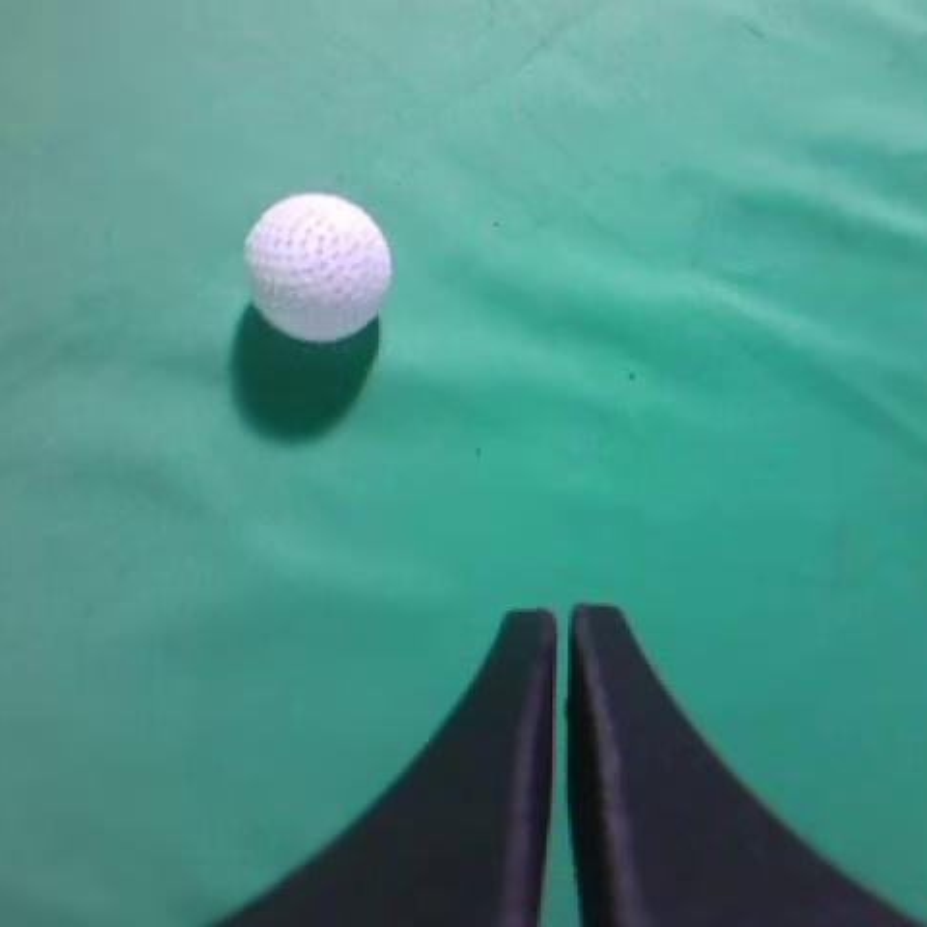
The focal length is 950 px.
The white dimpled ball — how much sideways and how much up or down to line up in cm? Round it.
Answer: 6 centimetres to the left, 3 centimetres up.
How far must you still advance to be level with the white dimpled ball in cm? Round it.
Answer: Around 15 centimetres.
